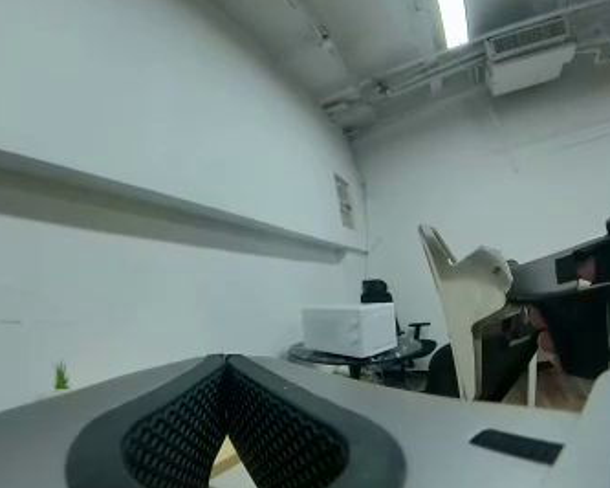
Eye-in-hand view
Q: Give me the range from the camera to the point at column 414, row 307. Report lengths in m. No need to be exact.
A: Approximately 3.26 meters.
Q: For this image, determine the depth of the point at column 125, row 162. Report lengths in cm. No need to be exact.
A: Approximately 84 centimeters.
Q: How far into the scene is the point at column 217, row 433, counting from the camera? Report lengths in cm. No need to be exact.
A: Approximately 10 centimeters.
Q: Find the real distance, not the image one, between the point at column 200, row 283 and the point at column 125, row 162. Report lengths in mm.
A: Approximately 694 millimeters.
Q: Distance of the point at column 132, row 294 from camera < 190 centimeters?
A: Yes.
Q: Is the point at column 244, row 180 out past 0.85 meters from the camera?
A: Yes.
